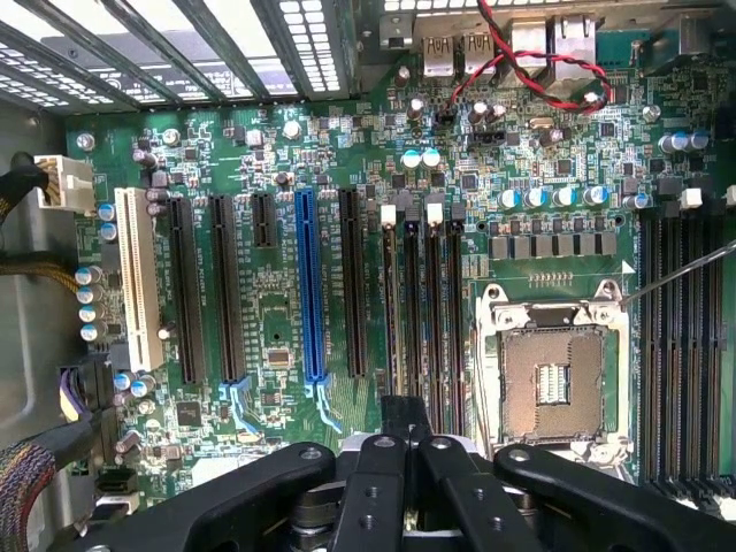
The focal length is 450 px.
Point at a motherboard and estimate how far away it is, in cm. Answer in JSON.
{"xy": [276, 309], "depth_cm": 22.4}
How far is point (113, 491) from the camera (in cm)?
22.7
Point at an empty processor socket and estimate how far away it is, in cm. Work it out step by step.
Location: (553, 374)
Opposite edges: (553, 329), (553, 442)
Size in pixels = 442 - 329 = 113 px
Actual size ~ 5.7 cm
Distance = focal length * actual size / size in pixels = 450 * 5.7 / 113 = 22.7 cm
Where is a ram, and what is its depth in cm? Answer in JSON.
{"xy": [412, 322], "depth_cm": 22.1}
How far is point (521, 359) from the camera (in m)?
0.222
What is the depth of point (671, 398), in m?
0.221
